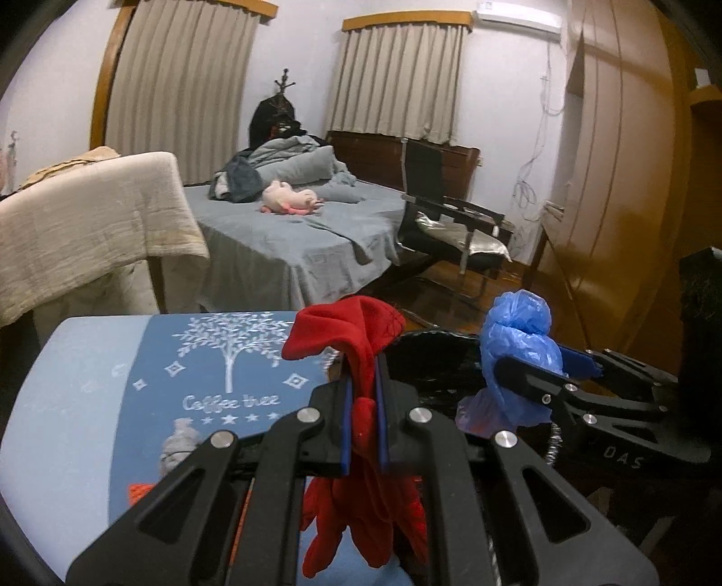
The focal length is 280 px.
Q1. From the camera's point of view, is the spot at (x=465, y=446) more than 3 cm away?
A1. yes

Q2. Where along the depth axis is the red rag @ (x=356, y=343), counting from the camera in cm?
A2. around 10.4 cm

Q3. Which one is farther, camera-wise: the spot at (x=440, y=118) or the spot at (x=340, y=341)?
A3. the spot at (x=440, y=118)

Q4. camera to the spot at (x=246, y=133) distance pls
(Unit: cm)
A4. around 249.8 cm

